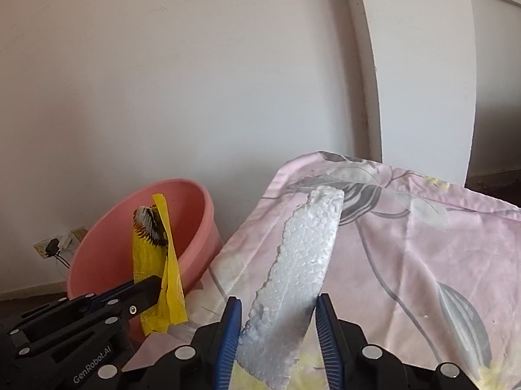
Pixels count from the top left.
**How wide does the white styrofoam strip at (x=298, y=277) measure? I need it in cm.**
around 2.5 centimetres

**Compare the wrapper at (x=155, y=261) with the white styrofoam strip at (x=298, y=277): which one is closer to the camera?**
the white styrofoam strip

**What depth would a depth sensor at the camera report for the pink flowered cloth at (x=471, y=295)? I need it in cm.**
around 17.5 centimetres

